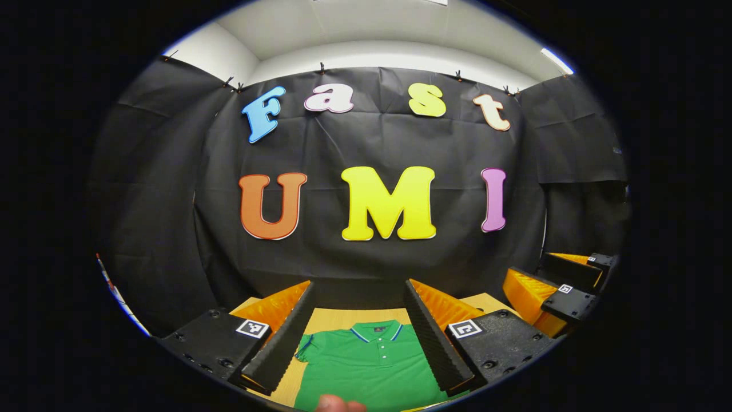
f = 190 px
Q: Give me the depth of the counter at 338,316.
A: It's about 34.0 cm away.
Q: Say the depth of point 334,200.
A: Approximately 38.7 cm.
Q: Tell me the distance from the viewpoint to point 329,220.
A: Somewhere near 38.5 cm.
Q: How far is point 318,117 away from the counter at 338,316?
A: Close to 53.5 cm.
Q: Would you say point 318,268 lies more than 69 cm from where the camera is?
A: No
